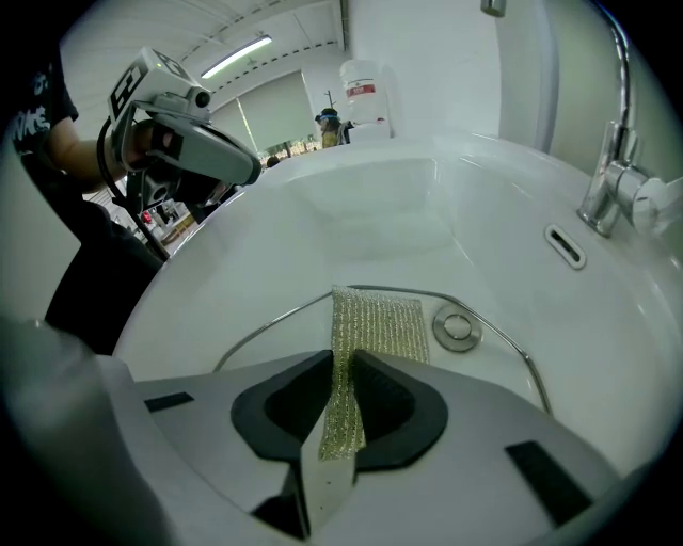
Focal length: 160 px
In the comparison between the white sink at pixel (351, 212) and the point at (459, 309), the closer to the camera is the point at (459, 309).
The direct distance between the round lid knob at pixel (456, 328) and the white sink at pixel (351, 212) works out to 290 millimetres.
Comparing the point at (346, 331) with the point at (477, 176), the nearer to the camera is the point at (346, 331).
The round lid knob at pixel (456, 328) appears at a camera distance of 169 millimetres.
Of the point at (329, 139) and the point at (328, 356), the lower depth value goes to the point at (328, 356).
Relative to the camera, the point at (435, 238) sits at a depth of 268 millimetres.
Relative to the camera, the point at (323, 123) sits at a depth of 1383 millimetres.
